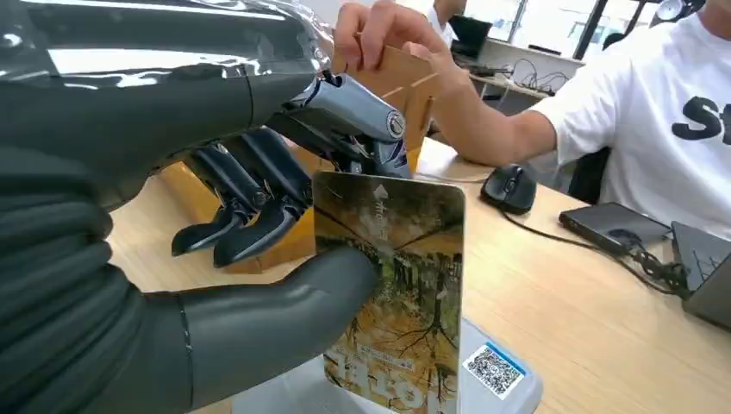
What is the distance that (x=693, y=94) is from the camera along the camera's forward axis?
20.73 inches

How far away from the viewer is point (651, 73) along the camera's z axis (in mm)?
549

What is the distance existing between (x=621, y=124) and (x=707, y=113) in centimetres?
10.1

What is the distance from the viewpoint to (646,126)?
556 mm

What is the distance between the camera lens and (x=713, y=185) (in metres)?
0.522

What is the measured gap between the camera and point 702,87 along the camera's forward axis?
0.523 metres

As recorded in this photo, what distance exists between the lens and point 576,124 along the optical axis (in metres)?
0.576

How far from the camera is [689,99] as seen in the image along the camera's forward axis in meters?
0.529

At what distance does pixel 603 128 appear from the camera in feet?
1.917

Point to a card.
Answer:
[391, 293]

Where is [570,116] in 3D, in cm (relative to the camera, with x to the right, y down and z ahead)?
(30.4, -15.2, 57.5)

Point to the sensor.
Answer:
(491, 380)

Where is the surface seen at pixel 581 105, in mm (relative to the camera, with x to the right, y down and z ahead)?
(323, -169, 576)

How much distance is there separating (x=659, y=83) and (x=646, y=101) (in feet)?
0.103
